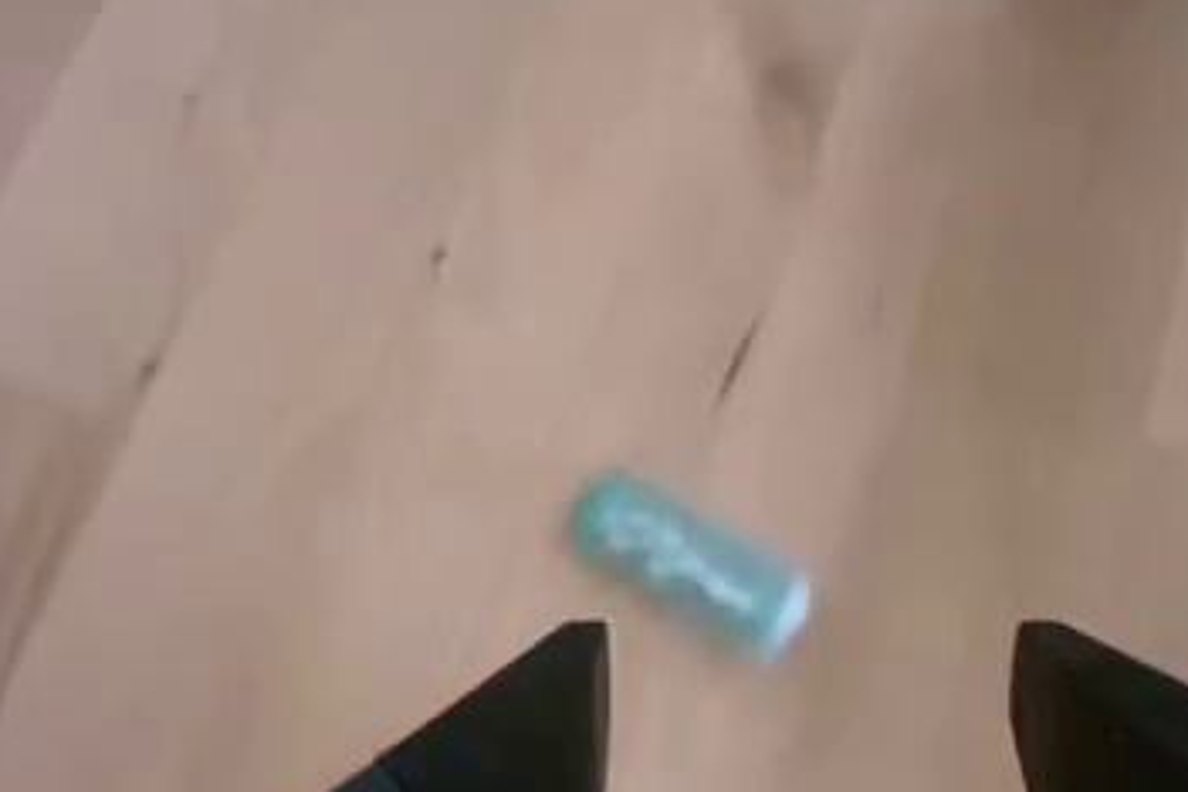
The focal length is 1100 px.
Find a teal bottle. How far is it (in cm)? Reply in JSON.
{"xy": [688, 566], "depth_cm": 29.3}
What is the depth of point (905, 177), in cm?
35.5
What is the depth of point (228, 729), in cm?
24.9
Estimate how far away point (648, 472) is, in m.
0.30
